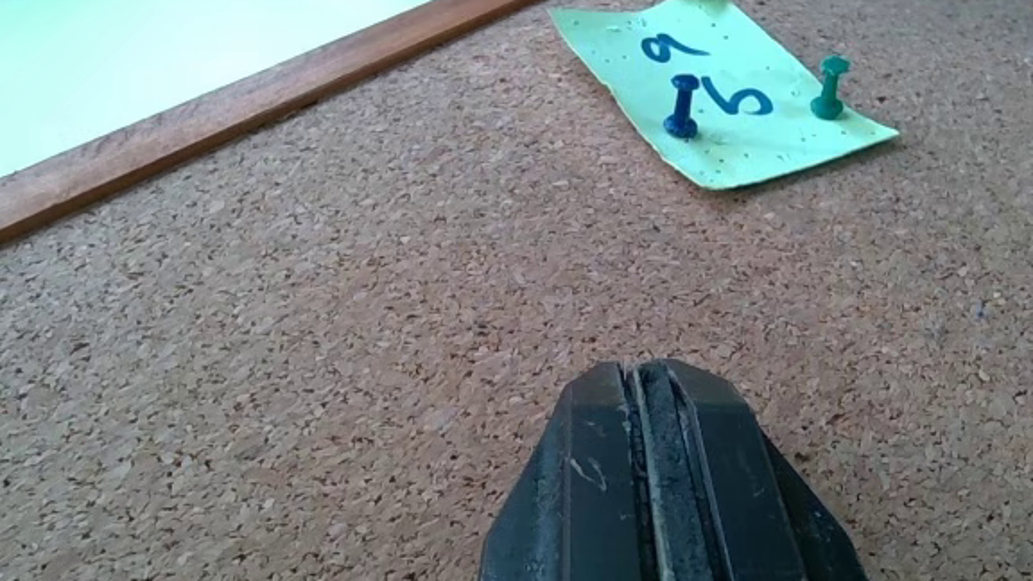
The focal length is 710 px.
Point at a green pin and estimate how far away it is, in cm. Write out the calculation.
Pixel: (827, 104)
Opposite edges: (824, 119), (835, 54)
Size in pixels = sqrt((835 - 824)^2 + (119 - 54)^2) = 66 px
Physical size ≈ 1.4 cm
Distance from the camera = focal length * physical size / size in pixels = 710 * 1.4 / 66 = 15.1 cm
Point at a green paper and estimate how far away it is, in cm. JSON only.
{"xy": [739, 147], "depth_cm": 15.6}
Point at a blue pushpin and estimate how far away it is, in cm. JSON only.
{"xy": [678, 126], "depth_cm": 15.8}
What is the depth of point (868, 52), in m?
0.186
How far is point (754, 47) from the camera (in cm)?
18.5
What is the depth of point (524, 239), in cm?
13.6
